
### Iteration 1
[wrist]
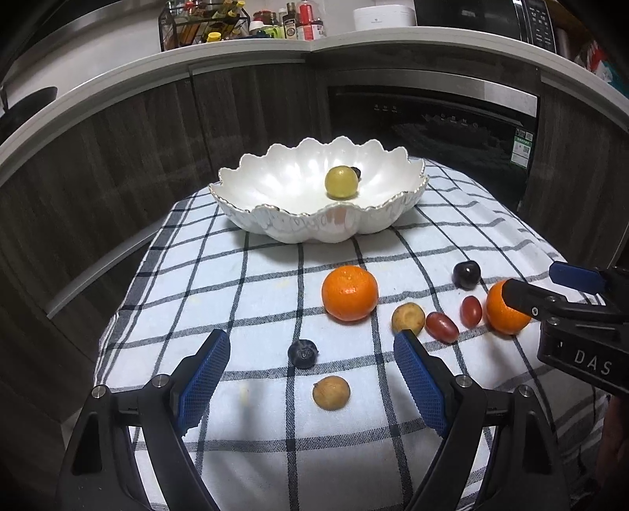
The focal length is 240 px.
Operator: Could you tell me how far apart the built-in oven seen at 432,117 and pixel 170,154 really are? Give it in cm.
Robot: 62.2 cm
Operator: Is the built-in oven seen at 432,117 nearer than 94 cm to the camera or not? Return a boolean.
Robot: true
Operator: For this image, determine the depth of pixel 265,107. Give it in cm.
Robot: 54.3 cm
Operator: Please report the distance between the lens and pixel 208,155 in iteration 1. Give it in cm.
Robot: 50.6 cm
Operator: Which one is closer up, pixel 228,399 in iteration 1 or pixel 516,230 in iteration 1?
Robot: pixel 228,399 in iteration 1

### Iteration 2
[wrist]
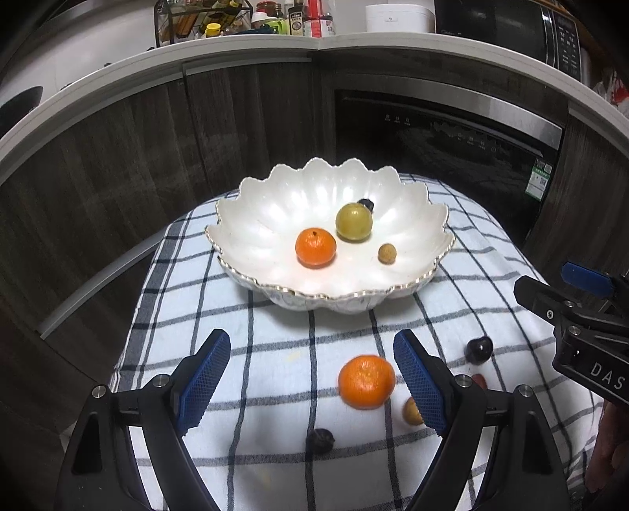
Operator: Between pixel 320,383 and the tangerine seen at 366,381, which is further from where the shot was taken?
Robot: pixel 320,383
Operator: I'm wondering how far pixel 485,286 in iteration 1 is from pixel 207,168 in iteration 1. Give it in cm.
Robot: 60.3 cm
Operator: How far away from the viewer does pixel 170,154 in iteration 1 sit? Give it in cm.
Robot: 43.8 cm
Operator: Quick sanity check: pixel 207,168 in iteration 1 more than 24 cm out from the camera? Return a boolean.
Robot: true
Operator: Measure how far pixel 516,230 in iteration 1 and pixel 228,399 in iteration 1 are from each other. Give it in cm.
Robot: 36.1 cm
